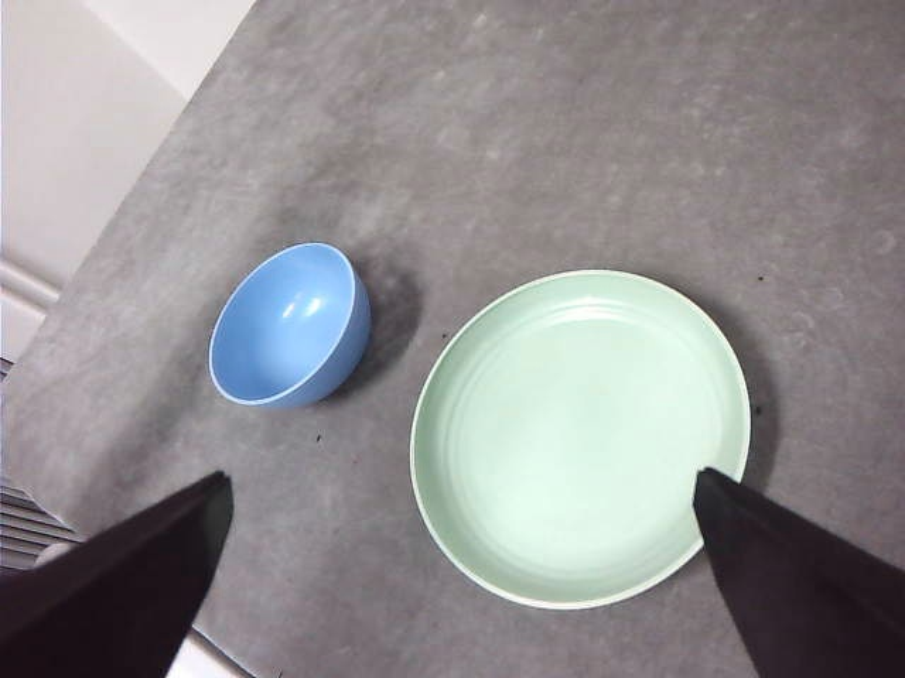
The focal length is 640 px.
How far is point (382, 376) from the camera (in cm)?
47.3
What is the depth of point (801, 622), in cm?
9.0
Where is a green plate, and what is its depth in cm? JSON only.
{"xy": [580, 431], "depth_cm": 37.6}
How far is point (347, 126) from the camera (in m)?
0.64
